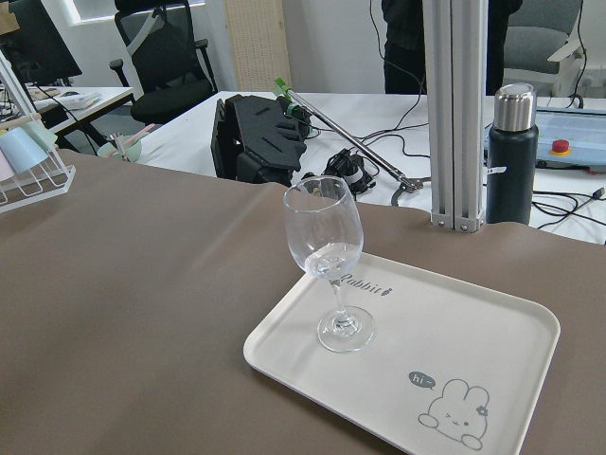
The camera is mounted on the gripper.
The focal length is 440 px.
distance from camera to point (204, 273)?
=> around 67.2 cm
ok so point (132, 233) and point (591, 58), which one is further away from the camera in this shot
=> point (591, 58)
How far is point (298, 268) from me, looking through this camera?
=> around 63.4 cm
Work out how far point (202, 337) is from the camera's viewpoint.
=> around 56.6 cm
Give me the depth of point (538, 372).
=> around 43.2 cm
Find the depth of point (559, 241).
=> around 56.9 cm
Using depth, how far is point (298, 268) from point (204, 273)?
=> around 15.1 cm
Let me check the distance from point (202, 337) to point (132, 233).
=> around 33.7 cm
